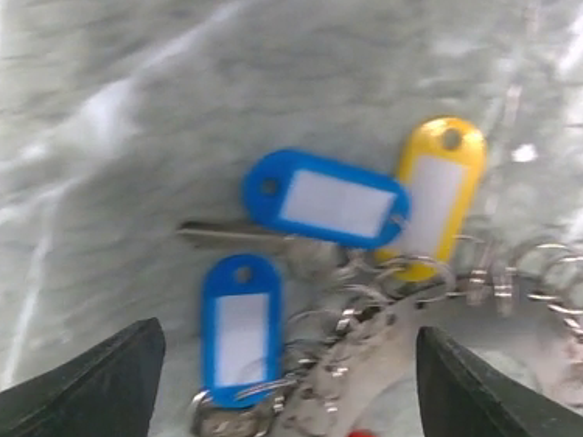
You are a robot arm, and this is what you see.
If a detector's box slid from the blue-tagged key seen at column 303, row 195 onto the yellow-tagged key seen at column 442, row 165 by mistake, did it slide left or right?
[1] right [2] left
1

If this photo were flipped top-to-bottom, on which side would the yellow-tagged key seen at column 442, row 165 appear, left or right?
[1] left [2] right
2

